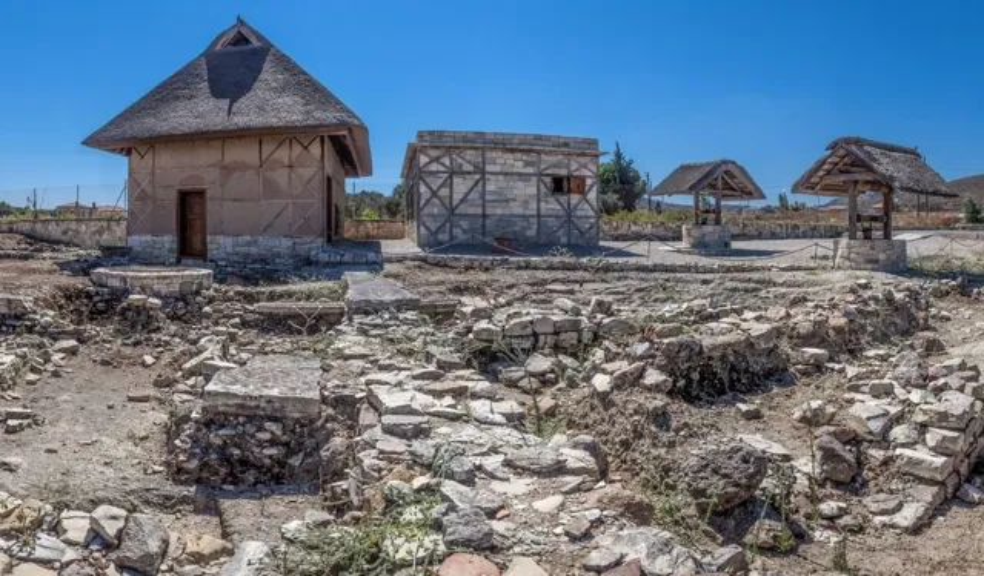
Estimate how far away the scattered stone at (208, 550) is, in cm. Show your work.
Endpoints: (184, 555), (229, 542)
True span ≈ 28.1 cm
Span in pixels = sqrt((229 - 184)^2 + (555 - 542)^2) = 47 px
Focal length ≈ 720 px
Depth = focal length * true span / span in pixels = 720 * 28.1 / 47 = 430.5 cm
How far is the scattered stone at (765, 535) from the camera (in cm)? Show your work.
Endpoints: (746, 533), (795, 543)
True span ≈ 29.9 cm
Span in pixels = sqrt((795 - 746)^2 + (543 - 533)^2) = 50 px
Depth = focal length * true span / span in pixels = 720 * 29.9 / 50 = 430.6 cm
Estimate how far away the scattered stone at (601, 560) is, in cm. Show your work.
Endpoints: (582, 560), (623, 560)
True span ≈ 19.8 cm
Span in pixels = 623 - 582 = 41 px
Depth = focal length * true span / span in pixels = 720 * 19.8 / 41 = 347.7 cm
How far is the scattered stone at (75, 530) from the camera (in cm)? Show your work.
Endpoints: (57, 528), (91, 528)
True span ≈ 20.5 cm
Span in pixels = 91 - 57 = 34 px
Depth = focal length * true span / span in pixels = 720 * 20.5 / 34 = 434.1 cm
